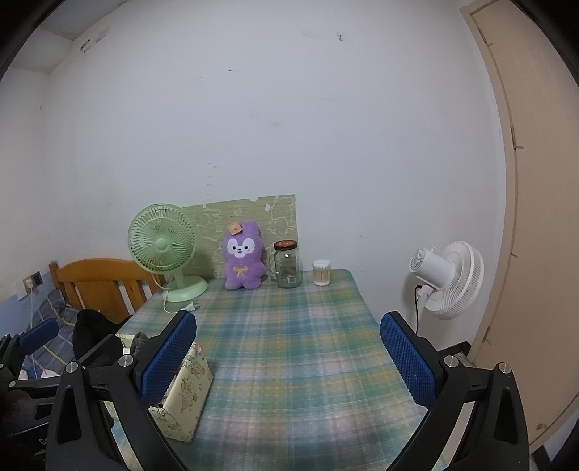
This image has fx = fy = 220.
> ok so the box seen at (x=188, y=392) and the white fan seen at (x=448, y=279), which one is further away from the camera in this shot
white fan
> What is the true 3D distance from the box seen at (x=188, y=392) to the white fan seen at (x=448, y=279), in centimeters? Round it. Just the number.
78
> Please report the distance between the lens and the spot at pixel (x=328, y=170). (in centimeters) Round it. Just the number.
71
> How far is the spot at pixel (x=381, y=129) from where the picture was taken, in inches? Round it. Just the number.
26
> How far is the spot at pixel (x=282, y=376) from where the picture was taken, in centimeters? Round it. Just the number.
37
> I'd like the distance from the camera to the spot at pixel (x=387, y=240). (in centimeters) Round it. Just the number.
79
